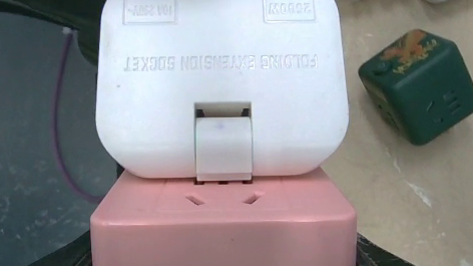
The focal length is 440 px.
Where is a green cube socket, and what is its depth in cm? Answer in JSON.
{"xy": [415, 77], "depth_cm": 28.7}
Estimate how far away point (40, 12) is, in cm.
18.6
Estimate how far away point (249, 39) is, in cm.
11.4
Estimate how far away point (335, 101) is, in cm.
11.0
